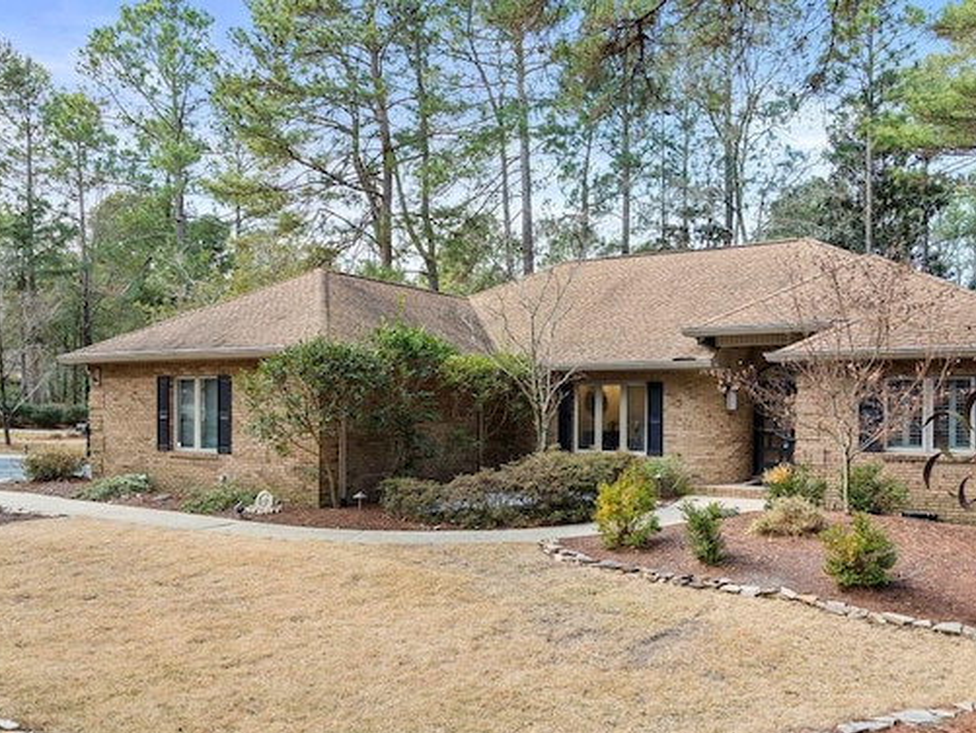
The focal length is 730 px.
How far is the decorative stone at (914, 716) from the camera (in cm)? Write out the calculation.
Endpoints: (896, 718), (939, 717)
Physical size ≈ 27.2 cm
Apparent size = √((939 − 896)² + (718 − 717)²) = 43 px
Depth = focal length × physical size ÷ apparent size = 730 × 27.2 ÷ 43 = 461.8 cm
